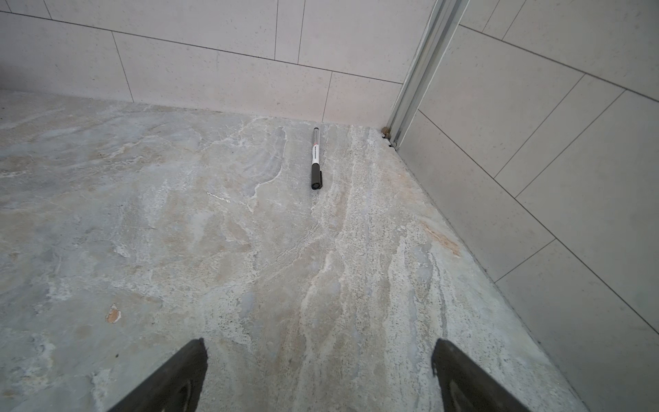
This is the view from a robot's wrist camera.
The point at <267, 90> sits 0.385m from the camera.
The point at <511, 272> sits 0.277m from the camera.
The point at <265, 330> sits 0.167m from the camera.
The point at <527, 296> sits 0.262m from the camera.
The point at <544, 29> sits 0.249m from the camera.
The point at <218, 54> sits 0.343m from the camera.
